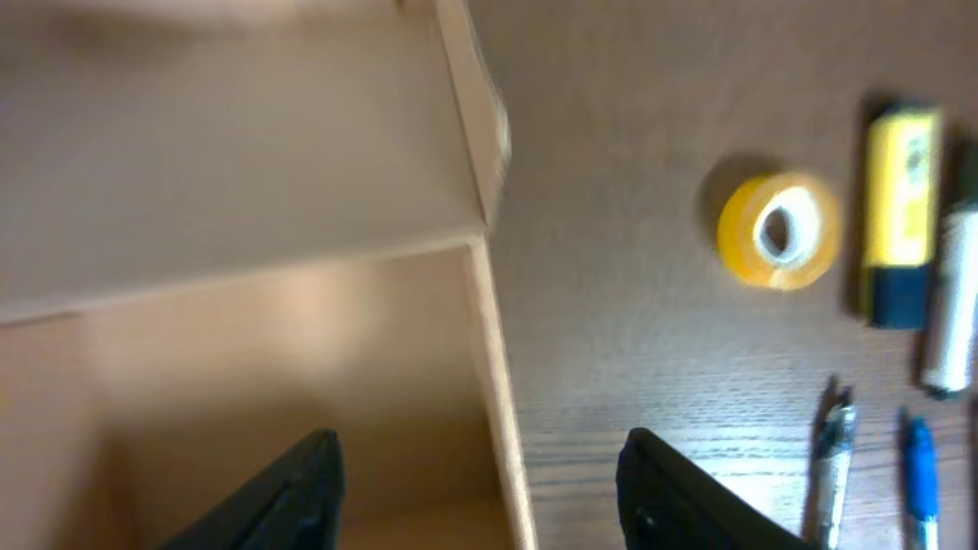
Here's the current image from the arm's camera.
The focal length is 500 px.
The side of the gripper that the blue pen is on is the right.
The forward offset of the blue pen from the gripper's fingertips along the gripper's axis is 13 cm.
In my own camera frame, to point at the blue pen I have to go down.
